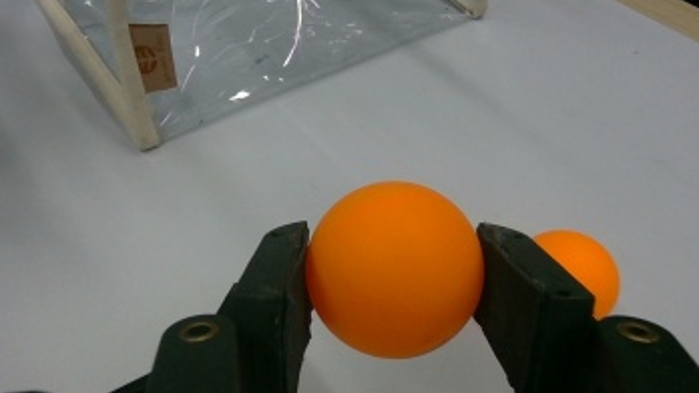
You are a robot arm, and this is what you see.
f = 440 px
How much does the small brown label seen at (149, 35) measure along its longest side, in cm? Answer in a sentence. The estimated length of the small brown label seen at (149, 35) is 3 cm.
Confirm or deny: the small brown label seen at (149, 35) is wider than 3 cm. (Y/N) N
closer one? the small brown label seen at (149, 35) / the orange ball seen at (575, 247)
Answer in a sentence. Looking at the small brown label seen at (149, 35) and the orange ball seen at (575, 247), the camera sits closer to the orange ball.
